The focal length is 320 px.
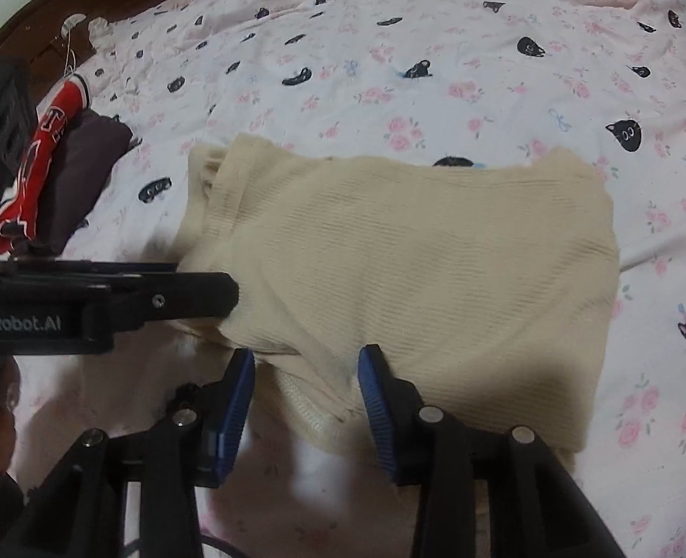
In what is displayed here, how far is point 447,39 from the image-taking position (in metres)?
0.23

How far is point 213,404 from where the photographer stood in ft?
0.27

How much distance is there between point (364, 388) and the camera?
10.4 cm

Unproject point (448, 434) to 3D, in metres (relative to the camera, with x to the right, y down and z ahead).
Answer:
(0.028, 0.039, 0.072)

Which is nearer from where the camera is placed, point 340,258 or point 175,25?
point 340,258

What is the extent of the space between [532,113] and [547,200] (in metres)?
0.09

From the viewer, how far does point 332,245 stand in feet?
0.46

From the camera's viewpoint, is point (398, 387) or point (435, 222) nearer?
point (398, 387)

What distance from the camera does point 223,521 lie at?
9.8 cm

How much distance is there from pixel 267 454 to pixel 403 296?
8.2cm

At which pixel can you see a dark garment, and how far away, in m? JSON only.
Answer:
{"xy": [80, 182], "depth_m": 0.264}

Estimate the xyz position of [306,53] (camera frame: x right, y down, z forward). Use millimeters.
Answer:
(-33, -249, 293)

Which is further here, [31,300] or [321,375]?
[321,375]

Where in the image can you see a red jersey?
[39, 150]

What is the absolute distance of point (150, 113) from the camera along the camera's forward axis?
0.35 metres

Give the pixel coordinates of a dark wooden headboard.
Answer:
(53, 21)

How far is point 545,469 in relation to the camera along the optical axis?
0.06 m

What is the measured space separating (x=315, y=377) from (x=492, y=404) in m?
0.07

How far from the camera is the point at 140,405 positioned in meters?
0.14

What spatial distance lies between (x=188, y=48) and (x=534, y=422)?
844 mm
